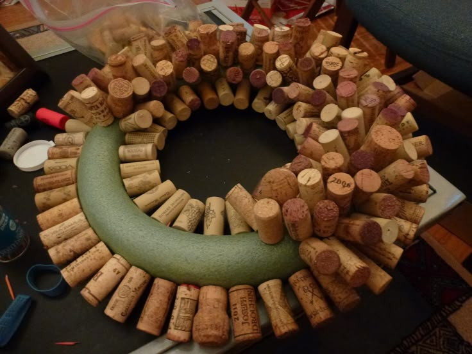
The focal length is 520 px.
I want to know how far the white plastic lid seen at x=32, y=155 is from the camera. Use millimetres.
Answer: 514 mm
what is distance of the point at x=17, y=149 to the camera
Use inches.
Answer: 20.4 in
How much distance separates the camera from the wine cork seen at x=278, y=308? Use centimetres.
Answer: 37.5 cm
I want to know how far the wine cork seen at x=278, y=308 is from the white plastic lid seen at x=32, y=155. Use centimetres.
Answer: 29.4 cm
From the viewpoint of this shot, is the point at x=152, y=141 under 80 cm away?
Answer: Yes
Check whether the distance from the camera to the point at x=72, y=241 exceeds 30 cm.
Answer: Yes
